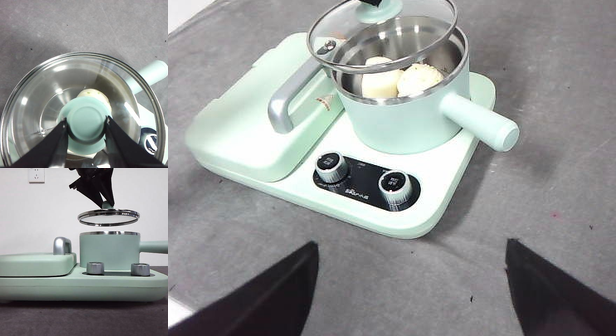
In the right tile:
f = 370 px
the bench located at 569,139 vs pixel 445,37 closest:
Pixel 445,37
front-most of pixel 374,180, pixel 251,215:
Pixel 374,180
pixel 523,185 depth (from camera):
437 millimetres
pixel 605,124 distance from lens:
467 millimetres
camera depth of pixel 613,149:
441 millimetres
